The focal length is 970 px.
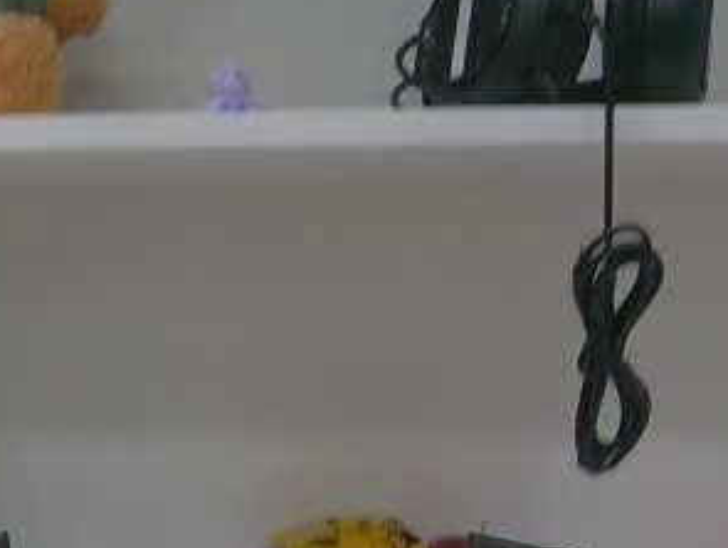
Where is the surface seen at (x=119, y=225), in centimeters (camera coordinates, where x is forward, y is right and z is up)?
(72.5, -18.6, 3.7)

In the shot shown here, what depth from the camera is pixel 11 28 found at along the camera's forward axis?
1.725 feet

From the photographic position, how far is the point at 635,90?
553 millimetres

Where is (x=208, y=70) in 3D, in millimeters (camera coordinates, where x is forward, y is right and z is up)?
(736, -119, 155)

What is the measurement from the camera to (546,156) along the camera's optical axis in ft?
1.865

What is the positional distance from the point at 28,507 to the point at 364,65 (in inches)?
16.88

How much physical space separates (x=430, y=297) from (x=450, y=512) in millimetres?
166

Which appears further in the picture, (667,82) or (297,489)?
(297,489)

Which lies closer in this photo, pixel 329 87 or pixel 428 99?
pixel 428 99

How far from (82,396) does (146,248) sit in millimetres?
126

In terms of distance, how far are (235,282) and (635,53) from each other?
1.071ft

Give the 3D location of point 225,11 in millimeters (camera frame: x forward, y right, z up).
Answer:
(735, -105, 198)

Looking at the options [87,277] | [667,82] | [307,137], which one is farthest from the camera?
[87,277]

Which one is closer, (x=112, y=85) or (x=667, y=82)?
(x=667, y=82)

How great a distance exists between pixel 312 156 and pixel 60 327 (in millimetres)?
281

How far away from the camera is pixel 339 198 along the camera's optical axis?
29.07 inches

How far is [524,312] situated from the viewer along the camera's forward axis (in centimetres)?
75.5

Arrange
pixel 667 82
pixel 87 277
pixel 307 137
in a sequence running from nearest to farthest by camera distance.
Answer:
pixel 307 137 < pixel 667 82 < pixel 87 277

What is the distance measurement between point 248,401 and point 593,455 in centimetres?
29.5

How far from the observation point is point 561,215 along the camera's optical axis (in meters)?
0.756

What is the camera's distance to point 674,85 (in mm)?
553

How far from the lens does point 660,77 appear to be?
551 millimetres

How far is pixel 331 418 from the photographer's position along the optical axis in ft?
2.441
